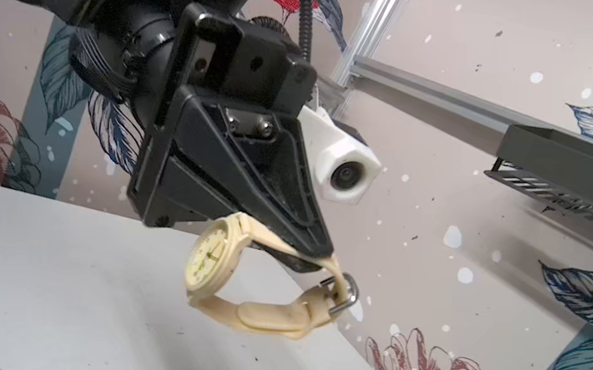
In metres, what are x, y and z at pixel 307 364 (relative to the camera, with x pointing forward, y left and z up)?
(0.610, -0.013, -0.247)

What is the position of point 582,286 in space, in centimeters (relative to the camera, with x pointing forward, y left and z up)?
(61.7, -36.5, -12.9)

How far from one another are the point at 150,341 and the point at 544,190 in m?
0.469

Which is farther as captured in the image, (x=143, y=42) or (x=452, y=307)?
(x=452, y=307)

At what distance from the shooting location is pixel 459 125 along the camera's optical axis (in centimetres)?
78.0

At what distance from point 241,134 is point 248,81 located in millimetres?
28

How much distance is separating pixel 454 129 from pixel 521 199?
0.154m

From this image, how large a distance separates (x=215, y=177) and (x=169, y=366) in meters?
0.336

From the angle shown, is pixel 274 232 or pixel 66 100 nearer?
pixel 274 232

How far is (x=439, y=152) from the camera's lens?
0.792m

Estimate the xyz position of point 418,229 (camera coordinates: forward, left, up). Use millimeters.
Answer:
(781, -202, -77)

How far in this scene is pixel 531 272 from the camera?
65.8 centimetres

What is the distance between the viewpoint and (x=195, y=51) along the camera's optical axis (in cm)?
18.9

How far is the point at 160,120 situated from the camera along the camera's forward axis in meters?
0.203

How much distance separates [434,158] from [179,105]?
2.196 ft

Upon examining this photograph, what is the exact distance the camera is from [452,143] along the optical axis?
78.0cm

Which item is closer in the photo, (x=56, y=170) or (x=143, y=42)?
(x=143, y=42)

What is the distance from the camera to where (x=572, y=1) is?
73.2cm

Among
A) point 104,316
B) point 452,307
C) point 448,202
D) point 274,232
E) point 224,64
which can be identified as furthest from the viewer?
point 448,202

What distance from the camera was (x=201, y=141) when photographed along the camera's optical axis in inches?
7.14

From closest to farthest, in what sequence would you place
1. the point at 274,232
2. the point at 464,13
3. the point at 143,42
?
the point at 274,232
the point at 143,42
the point at 464,13

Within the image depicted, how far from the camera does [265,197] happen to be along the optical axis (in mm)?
176

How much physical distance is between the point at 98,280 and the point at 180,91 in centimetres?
40.0
